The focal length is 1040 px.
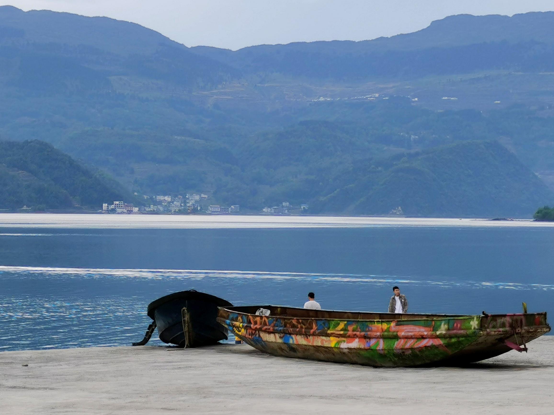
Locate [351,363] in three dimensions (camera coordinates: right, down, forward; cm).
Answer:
(233, 490, 3268)

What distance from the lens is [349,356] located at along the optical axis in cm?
3236

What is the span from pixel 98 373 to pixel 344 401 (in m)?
10.6

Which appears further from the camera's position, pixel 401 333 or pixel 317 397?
pixel 401 333

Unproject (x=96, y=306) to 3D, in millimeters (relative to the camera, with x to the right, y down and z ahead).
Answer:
(-12810, 7014, 73459)

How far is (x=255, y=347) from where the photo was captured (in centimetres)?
3733

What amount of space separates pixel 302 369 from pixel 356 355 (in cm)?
173

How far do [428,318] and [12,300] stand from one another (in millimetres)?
52576

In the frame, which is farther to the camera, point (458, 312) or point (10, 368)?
point (458, 312)

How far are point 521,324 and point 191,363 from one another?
11119 millimetres

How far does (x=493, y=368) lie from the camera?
3044 centimetres

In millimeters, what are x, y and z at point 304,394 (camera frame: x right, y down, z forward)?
(678, 4637, 25801)

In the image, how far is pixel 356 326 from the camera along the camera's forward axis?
106 ft

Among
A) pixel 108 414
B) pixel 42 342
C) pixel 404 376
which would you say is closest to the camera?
pixel 108 414

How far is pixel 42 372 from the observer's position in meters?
32.5

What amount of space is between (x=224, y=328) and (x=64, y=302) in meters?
37.0

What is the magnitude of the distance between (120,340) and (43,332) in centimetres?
631

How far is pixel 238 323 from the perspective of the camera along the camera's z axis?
125 ft

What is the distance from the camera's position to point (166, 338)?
4212cm

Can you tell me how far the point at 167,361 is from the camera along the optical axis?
3595 centimetres

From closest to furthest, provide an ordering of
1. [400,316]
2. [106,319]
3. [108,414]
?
[108,414], [400,316], [106,319]

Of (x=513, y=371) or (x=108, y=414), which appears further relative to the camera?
(x=513, y=371)

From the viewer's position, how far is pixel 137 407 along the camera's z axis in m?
23.6
